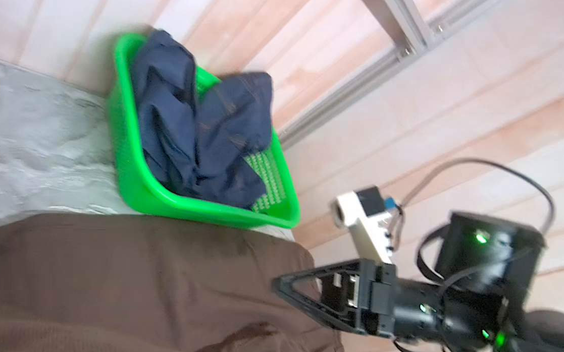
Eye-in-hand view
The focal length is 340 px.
Q: closer one? the point at x=263, y=321 / the point at x=402, y=285
A: the point at x=402, y=285
Q: As seen in the photo, which lies farther from the camera: the point at x=142, y=259 or the point at x=258, y=104?
A: the point at x=258, y=104
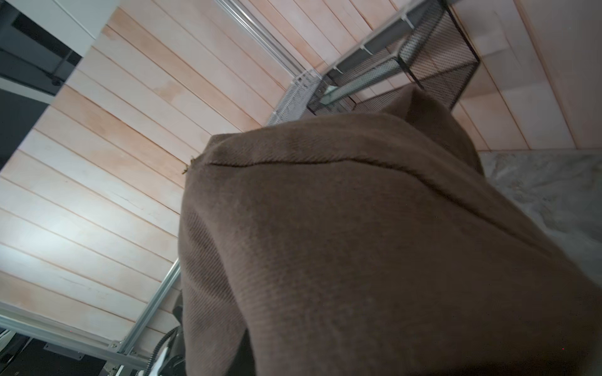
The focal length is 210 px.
Q: closer one? the point at x=488, y=149 / the point at x=56, y=233
A: the point at x=488, y=149
Q: As seen in the photo, which lies farther from the camera: the point at x=91, y=176 or the point at x=505, y=159?
A: the point at x=91, y=176
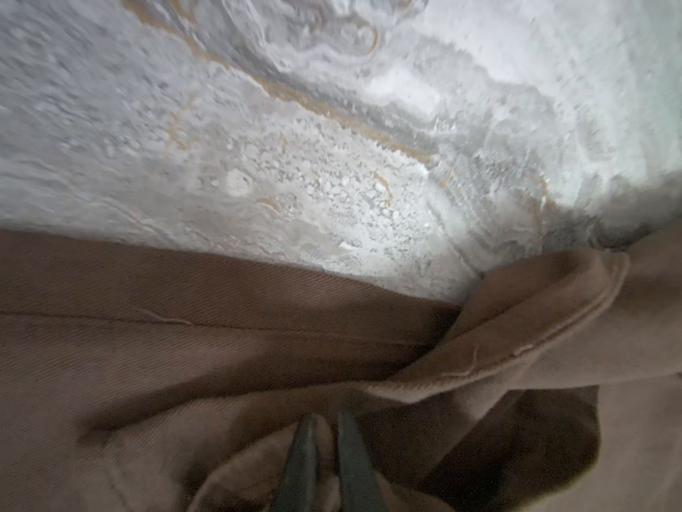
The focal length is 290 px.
Q: closer one? the point at x=604, y=213 / the point at x=211, y=420
A: the point at x=211, y=420
Q: As seen in the photo, which lies farther from the camera: the point at x=387, y=309 or the point at x=621, y=67?
A: the point at x=621, y=67
